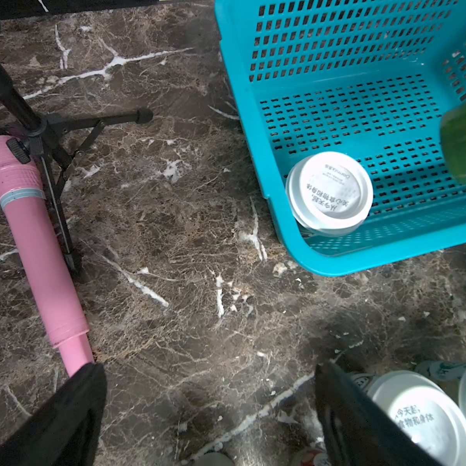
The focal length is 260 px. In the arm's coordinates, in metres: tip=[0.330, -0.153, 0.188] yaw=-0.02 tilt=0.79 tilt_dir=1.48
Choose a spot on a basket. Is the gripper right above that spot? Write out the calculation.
Basket: pixel (349, 75)
Going straight down, the gripper lands at: (198, 339)
Offset right in the image ≈ 0.199 m
Offset up in the image ≈ 0.306 m
Image right, in the arm's axes = (cos(yaw), sin(yaw)) = (cos(-0.02), sin(-0.02)) = (1.000, -0.020)
Image up, in the arm's axes = (-sin(yaw), cos(yaw)) = (0.020, 1.000)
Move = offset right × image right + offset up × image up = 0.199 × (1.000, -0.020) + 0.306 × (0.020, 1.000) = (0.205, 0.302) m
New position = tip + move = (0.330, -0.153) + (0.205, 0.302) = (0.535, 0.149) m
Length of the move = √(0.205² + 0.302²) = 0.365 m
Lined up (within 0.02 m)? 0.365 ≥ 0.02, so no
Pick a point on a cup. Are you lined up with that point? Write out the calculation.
Cup: pixel (406, 395)
Going straight down, the gripper lands at: (198, 339)
Offset right in the image ≈ 0.147 m
Offset up in the image ≈ -0.031 m
Image right, in the arm's axes = (cos(yaw), sin(yaw)) = (cos(-0.02), sin(-0.02)) = (1.000, -0.020)
Image up, in the arm's axes = (-sin(yaw), cos(yaw)) = (0.020, 1.000)
Move = offset right × image right + offset up × image up = 0.147 × (1.000, -0.020) + (-0.031) × (0.020, 1.000) = (0.146, -0.034) m
New position = tip + move = (0.330, -0.153) + (0.146, -0.034) = (0.476, -0.187) m
Length of the move = √(0.146² + (-0.034)²) = 0.150 m
Lined up (within 0.02 m)? 0.150 ≥ 0.02, so no
